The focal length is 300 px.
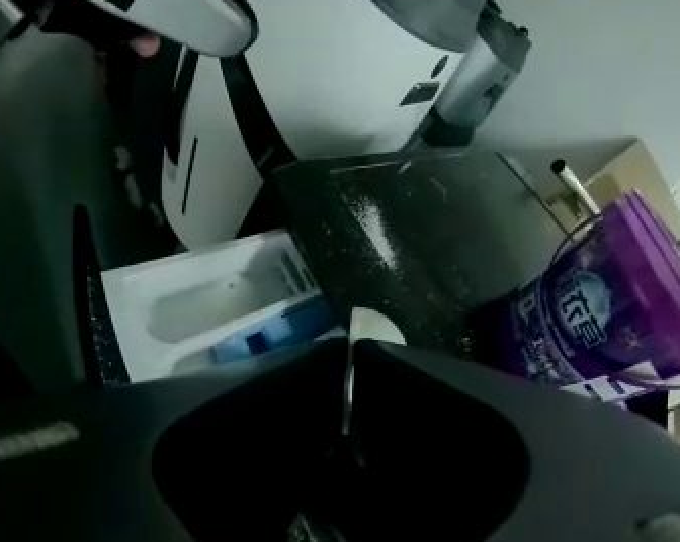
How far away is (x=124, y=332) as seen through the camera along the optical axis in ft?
0.594

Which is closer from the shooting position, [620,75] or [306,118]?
[306,118]

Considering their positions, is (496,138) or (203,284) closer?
(203,284)

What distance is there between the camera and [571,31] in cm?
82.7

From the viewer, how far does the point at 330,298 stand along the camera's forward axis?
0.711 feet

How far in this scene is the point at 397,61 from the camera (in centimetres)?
37.8

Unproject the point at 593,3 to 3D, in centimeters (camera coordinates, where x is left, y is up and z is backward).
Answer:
(-106.3, 102.5, -69.7)

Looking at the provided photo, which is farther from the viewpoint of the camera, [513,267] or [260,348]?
[513,267]

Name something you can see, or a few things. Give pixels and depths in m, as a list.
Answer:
- thin white scoop [371, 326]: 0.142 m
- drawer [211, 296]: 0.257 m

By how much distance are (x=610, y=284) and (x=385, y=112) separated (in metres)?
0.431

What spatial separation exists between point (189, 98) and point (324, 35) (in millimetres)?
322

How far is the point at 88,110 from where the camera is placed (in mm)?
997

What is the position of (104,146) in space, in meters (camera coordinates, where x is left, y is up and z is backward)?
(0.939, 0.431, -0.972)

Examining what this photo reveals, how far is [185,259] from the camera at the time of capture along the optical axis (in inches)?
8.80

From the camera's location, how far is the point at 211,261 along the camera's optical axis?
9.60 inches

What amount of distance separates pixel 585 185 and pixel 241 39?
101.9cm

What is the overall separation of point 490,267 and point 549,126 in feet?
4.160

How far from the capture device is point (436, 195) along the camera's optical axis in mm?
344
